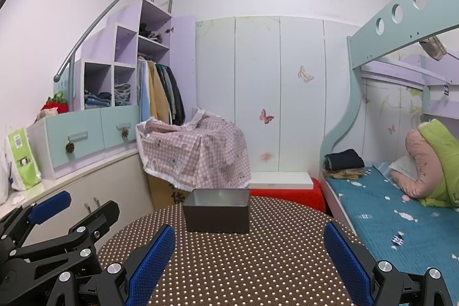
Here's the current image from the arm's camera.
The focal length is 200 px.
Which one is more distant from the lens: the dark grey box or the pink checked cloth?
the pink checked cloth
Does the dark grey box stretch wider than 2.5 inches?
yes
